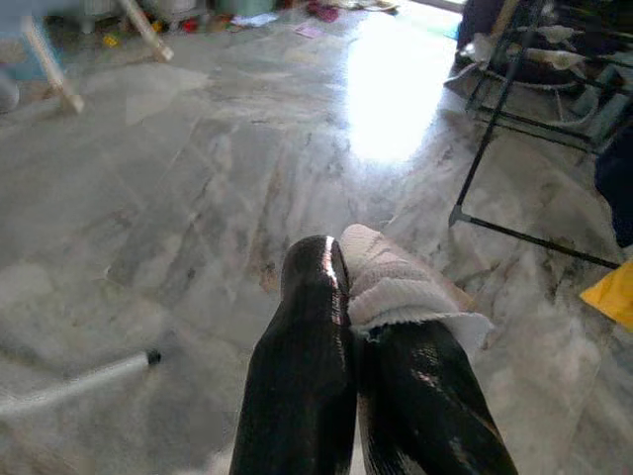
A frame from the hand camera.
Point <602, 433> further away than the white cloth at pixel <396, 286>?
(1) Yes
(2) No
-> 1
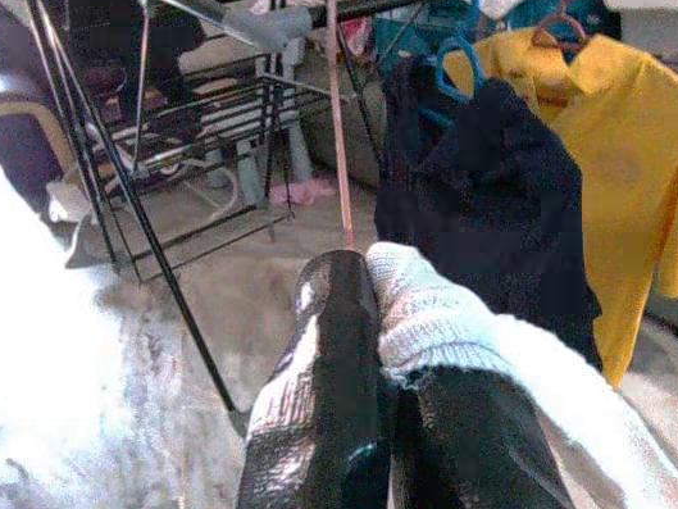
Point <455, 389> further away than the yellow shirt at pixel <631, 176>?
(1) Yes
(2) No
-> 2
